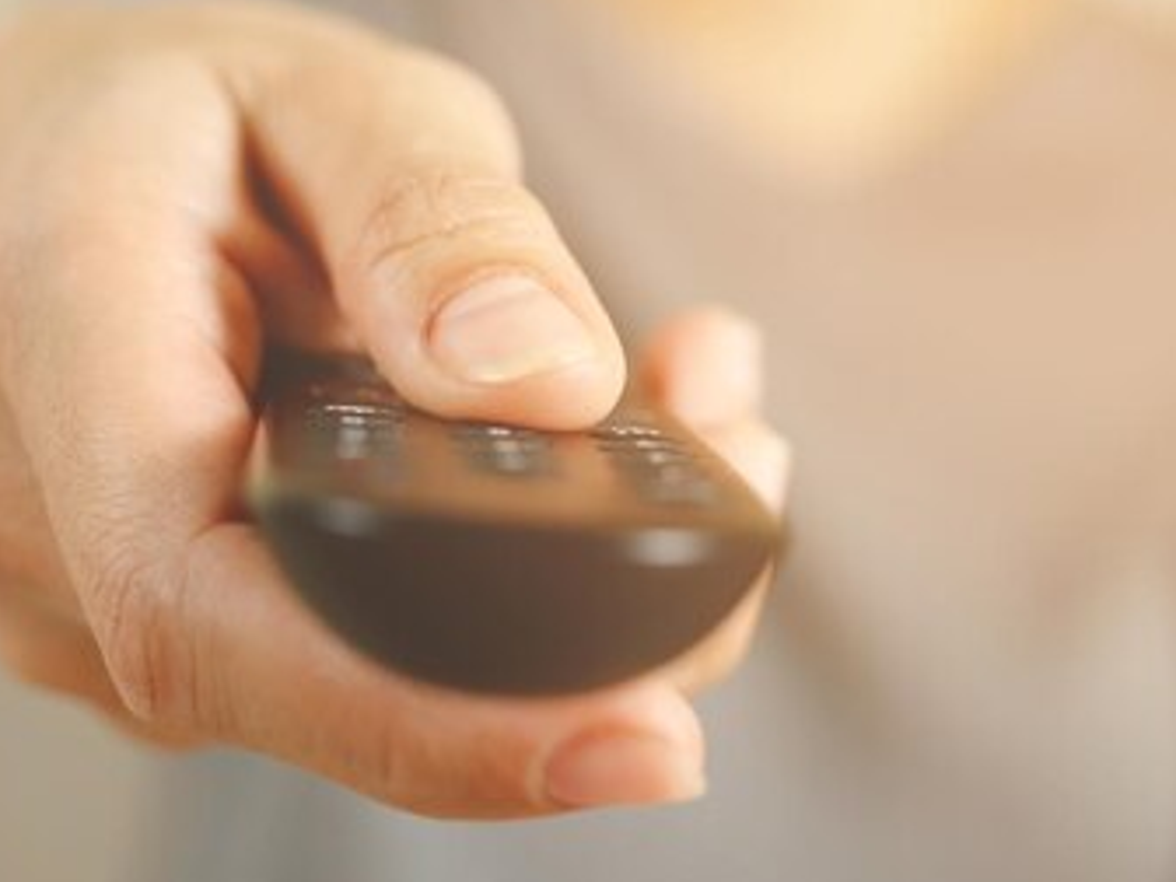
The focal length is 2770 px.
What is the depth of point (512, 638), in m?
0.26
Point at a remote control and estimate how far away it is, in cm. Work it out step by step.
Position in the image: (498, 530)
Endpoints: (246, 481), (750, 586)
Apparent span = √((750 - 246)² + (586 - 481)²) = 515 px
Real span ≈ 4.8 cm
Depth = focal length × real span / apparent span = 2770 × 4.8 / 515 = 25.8 cm
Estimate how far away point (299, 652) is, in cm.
28.0
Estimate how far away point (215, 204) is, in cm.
34.7
